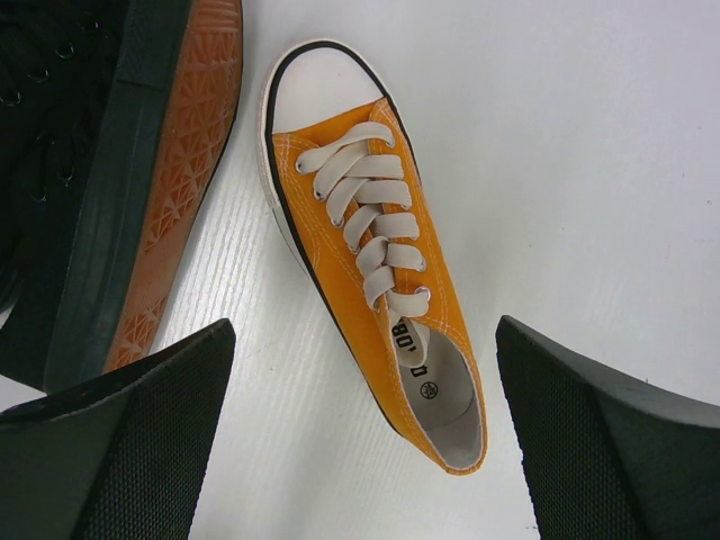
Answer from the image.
**With the dark shoe near (114, 141) as the reference, is the orange shoe near (339, 169) to its left or right in the image?**
Right

**In this gripper camera view, is the orange shoe near (339, 169) too wide to fit between fingers that open to 4 centimeters? (yes/no)**
Yes

